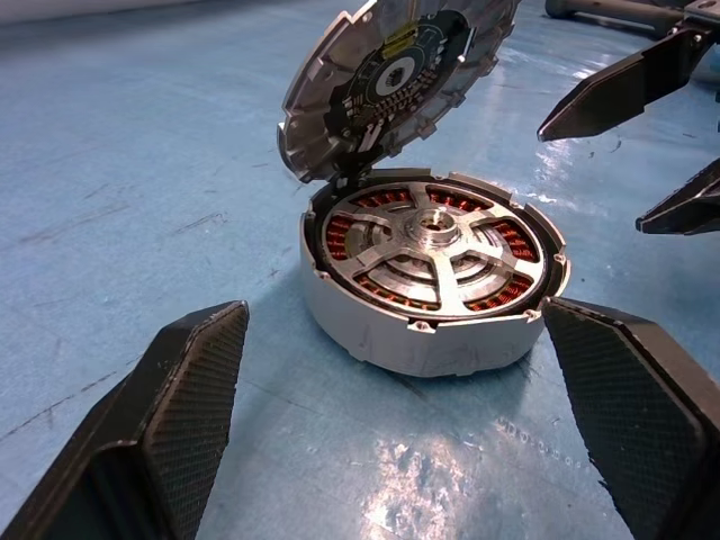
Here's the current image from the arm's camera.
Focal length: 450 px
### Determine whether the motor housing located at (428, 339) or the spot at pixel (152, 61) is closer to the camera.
The motor housing located at (428, 339)

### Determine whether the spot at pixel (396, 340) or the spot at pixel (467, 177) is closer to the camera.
The spot at pixel (396, 340)

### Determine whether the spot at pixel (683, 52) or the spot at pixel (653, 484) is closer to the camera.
The spot at pixel (653, 484)

